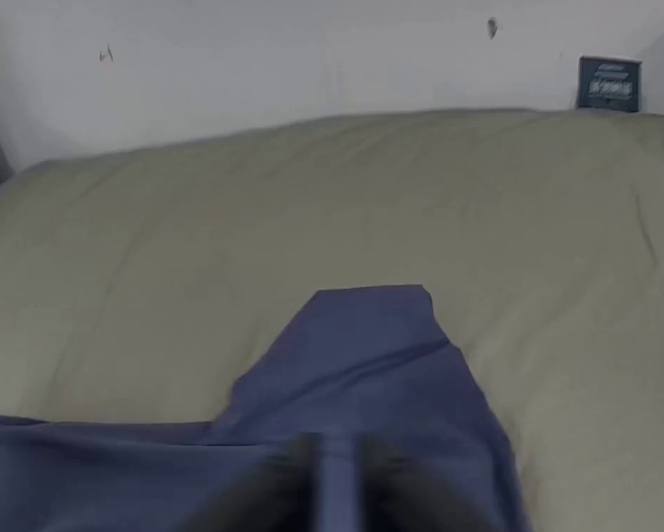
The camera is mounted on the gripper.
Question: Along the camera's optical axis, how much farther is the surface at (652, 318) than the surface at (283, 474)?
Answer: 218 millimeters.

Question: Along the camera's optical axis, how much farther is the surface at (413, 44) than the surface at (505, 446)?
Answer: 552 millimeters.

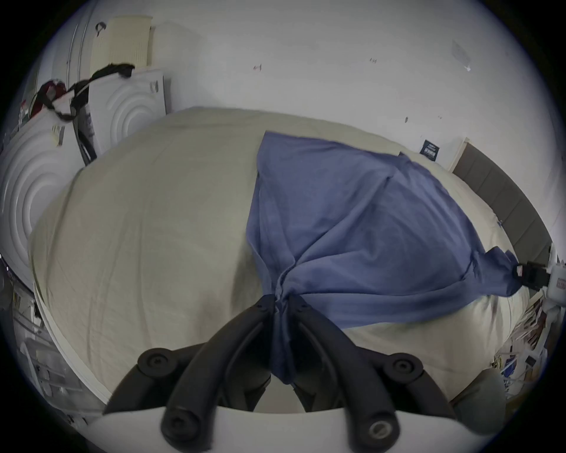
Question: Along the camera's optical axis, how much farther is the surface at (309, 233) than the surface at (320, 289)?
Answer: 50 millimeters.

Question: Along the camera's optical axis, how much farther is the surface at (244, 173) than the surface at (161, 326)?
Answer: 168 millimeters.

